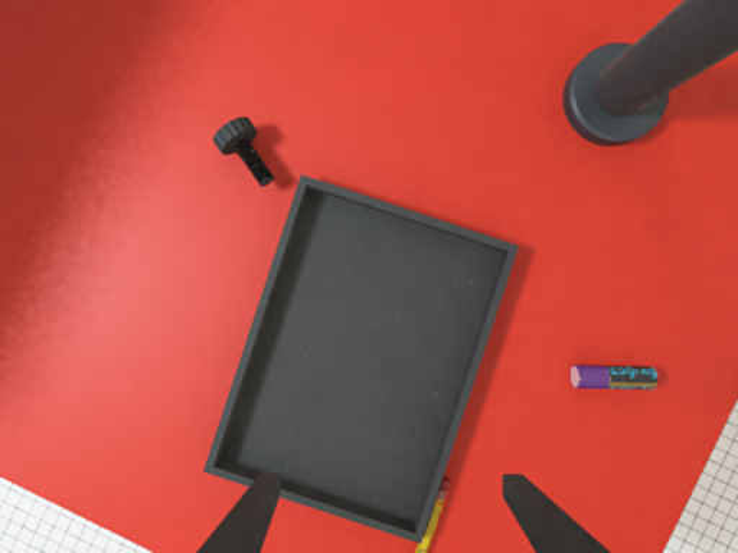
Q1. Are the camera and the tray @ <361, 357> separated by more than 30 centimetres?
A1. yes

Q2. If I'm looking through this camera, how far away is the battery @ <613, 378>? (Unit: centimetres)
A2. 44.6 centimetres

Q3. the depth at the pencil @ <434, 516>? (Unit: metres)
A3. 0.457 metres

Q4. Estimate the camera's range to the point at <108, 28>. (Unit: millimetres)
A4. 470 millimetres

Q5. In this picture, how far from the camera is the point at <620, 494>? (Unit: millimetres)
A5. 467 millimetres

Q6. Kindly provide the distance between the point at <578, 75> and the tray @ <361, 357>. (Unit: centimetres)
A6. 32.3 centimetres

